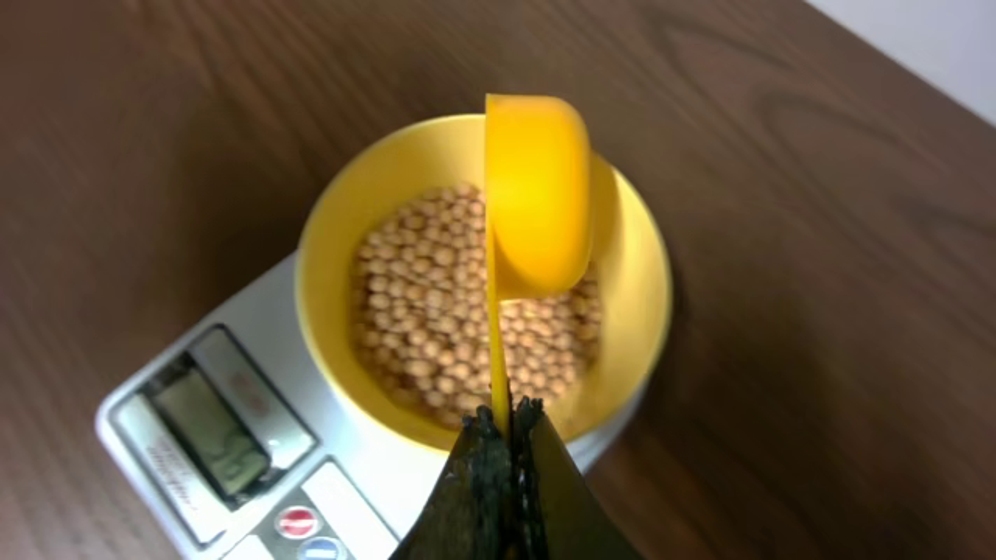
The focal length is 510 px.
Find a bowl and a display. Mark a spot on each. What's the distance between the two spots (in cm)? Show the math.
Bowl: at (427, 157), depth: about 19.5 cm
Display: at (223, 445), depth: about 19.4 cm
Difference across the image: about 13.6 cm
Depth difference = 19.5 - 19.4 = 0.1 cm
Distance = sqrt(difference across the image^2 + depth difference^2) = sqrt(13.6^2 + 0.1^2) = 13.6 cm
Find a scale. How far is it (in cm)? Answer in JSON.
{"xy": [271, 479], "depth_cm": 19.0}
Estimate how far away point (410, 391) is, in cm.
17.4
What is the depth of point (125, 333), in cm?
22.4
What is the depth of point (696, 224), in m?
0.27
